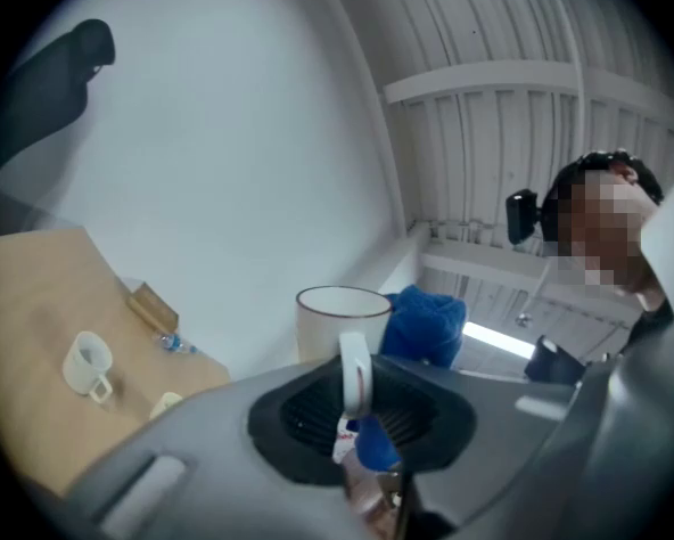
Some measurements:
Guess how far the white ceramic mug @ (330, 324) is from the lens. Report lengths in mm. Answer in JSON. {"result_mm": 105}
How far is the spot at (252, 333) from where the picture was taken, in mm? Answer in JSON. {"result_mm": 935}
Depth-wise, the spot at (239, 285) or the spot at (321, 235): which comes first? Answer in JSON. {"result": "spot at (239, 285)"}
